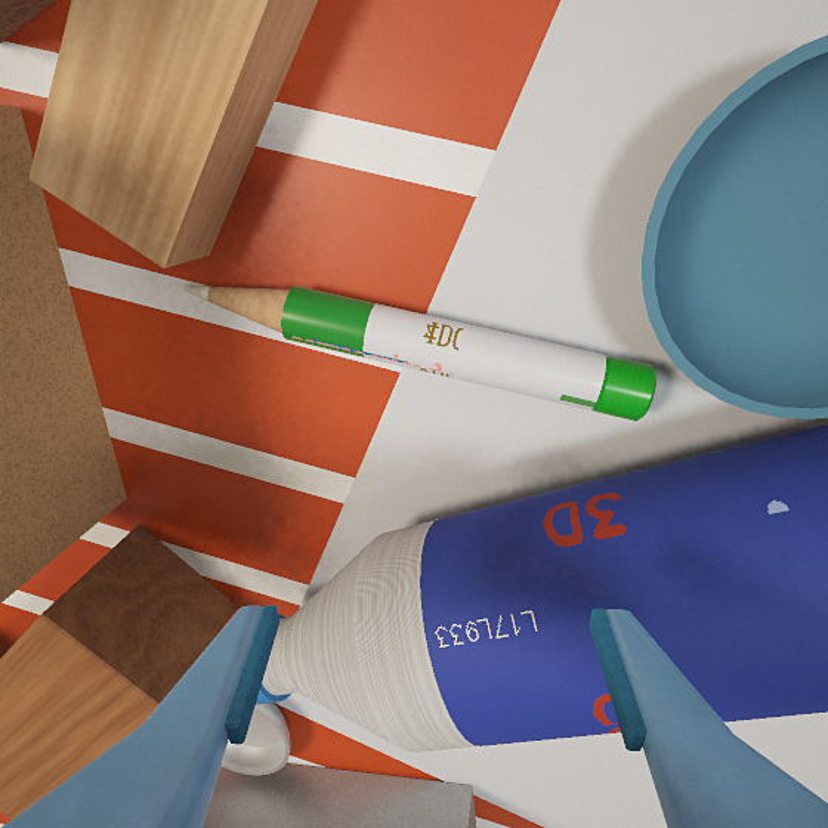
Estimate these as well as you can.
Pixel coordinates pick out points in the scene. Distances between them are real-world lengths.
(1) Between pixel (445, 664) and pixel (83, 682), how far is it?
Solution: 143 mm
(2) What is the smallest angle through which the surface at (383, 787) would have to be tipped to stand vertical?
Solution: 0 deg
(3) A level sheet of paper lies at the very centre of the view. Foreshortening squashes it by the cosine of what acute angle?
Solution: 27 deg
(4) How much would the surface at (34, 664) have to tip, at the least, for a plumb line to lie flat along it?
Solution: 90 deg
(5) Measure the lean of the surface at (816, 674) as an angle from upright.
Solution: 89 deg
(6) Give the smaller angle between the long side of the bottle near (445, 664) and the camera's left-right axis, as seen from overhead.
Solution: 23 deg
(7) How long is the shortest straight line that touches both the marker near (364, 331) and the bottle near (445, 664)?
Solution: 14 mm
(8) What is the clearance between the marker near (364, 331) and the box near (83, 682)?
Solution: 114 mm
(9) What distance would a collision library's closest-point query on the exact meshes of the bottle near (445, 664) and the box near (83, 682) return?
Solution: 26 mm
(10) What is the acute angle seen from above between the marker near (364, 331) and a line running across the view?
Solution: 10 deg
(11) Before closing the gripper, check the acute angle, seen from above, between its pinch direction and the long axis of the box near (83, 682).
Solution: 45 deg
